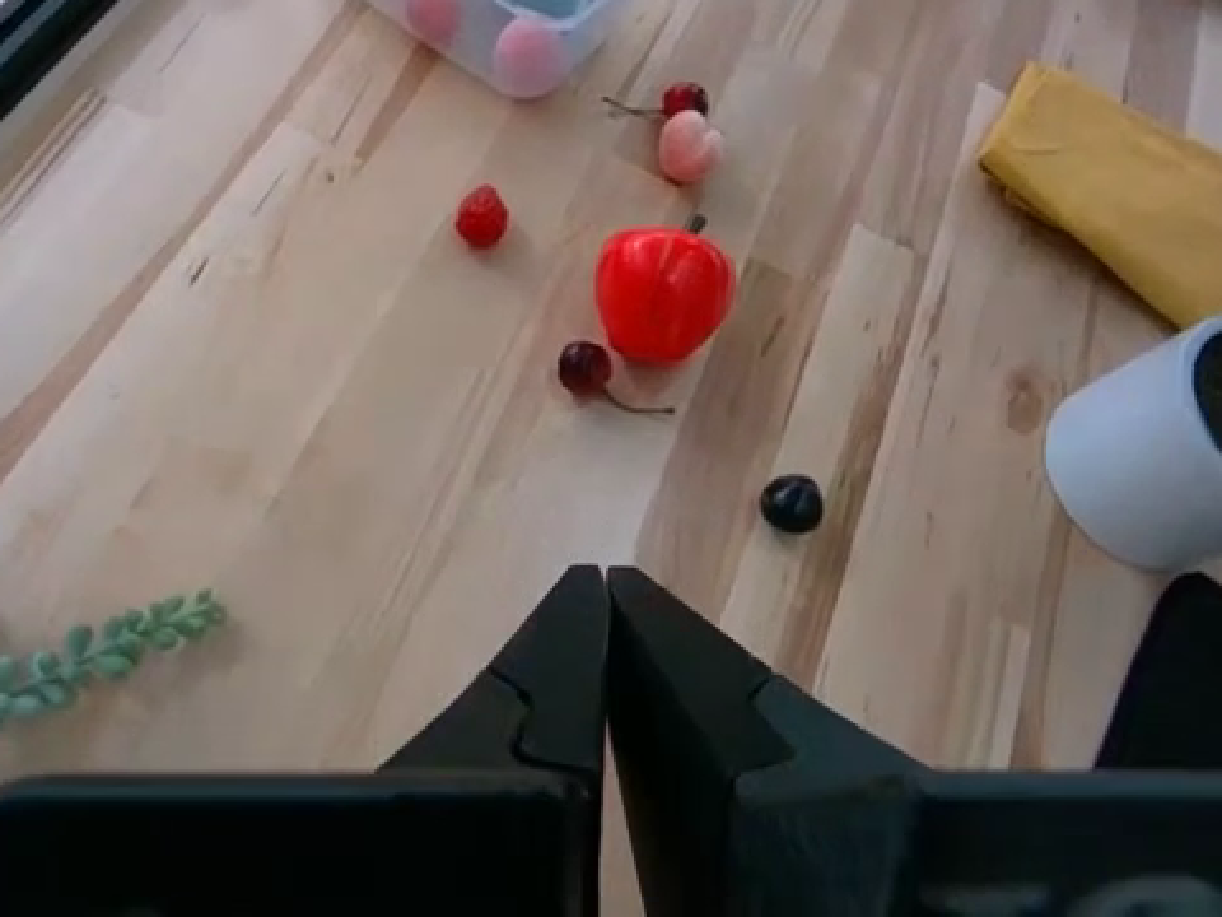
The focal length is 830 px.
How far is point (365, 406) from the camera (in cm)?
33.4
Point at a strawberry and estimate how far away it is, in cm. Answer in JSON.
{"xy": [482, 215], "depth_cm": 35.5}
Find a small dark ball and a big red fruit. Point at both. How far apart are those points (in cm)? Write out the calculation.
Small dark ball: pixel (795, 505), depth ≈ 33.5 cm
Big red fruit: pixel (665, 278), depth ≈ 32.7 cm
Difference across the image ≈ 10.5 cm
Depth difference = 33.5 - 32.7 = 0.8 cm
Total distance = √(difference across the image² + depth difference²) = √(10.5² + 0.8²) = 10.5 cm
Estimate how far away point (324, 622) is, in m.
0.30
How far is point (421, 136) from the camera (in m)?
0.39
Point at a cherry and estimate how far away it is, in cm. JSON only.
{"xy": [584, 357], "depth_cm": 34.0}
